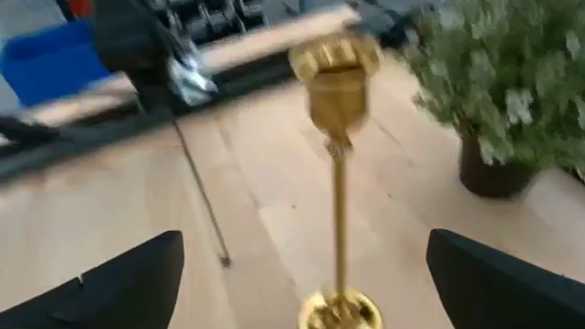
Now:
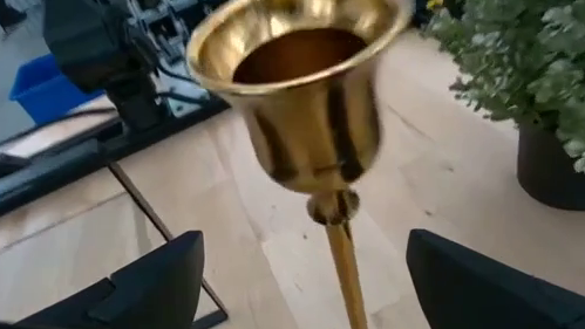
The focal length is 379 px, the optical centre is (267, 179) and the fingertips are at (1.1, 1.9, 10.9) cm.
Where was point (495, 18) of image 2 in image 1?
[447, 55]
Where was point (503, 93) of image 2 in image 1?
[448, 109]
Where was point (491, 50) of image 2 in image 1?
[442, 78]
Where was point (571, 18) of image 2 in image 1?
[488, 62]
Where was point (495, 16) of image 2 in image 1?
[447, 54]
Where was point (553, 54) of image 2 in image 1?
[476, 84]
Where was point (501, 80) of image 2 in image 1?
[447, 100]
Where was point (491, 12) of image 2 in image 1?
[444, 51]
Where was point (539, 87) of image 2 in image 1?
[467, 106]
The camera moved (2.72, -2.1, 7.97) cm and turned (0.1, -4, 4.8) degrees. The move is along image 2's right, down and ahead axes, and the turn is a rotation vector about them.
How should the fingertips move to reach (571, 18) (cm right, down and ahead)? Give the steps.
In image 1: (488, 62)
Lens distortion: small
Without the rotation = (488, 62) rotated by (-0.1, 4, -4.8) degrees = (514, 38)
Shift in x = 514 - 571 = -57 px
Pixels from centre = 514 - 267 = 247 px
Depth = (focal length × move right - pixels from centre × move ahead) / shift = (379 × 2.72 - 247 × 7.97) / (-57) = (1030.88 - 1968.59) / (-57) = -937.71 / (-57) = 16.5 cm
Right of the camera ≈ 13.4 cm
Down from the camera ≈ -7.1 cm
From the fingertips = (right, down, depth) - fingertips = (13.4, -7.1, 16.5) - (1.1, 1.9, 10.9) = (12.3, -9.0, 5.6) cm
Between the fingers? no
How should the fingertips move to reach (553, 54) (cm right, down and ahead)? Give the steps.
In image 1: (476, 84)
Lens distortion: small
Without the rotation = (476, 84) rotated by (-0.1, 4, -4.8) degrees = (503, 62)
Shift in x = 503 - 553 = -50 px
Pixels from centre = 503 - 267 = 236 px
Depth = (focal length × move right - pixels from centre × move ahead) / shift = (379 × 2.72 - 236 × 7.97) / (-50) = (1030.88 - 1880.92) / (-50) = -850.04 / (-50) = 17.0 cm
Right of the camera ≈ 13.0 cm
Down from the camera ≈ -5.7 cm
From the fingertips = (right, down, depth) - fingertips = (13.0, -5.7, 17.0) - (1.1, 1.9, 10.9) = (11.9, -7.6, 6.1) cm
Between the fingers? no
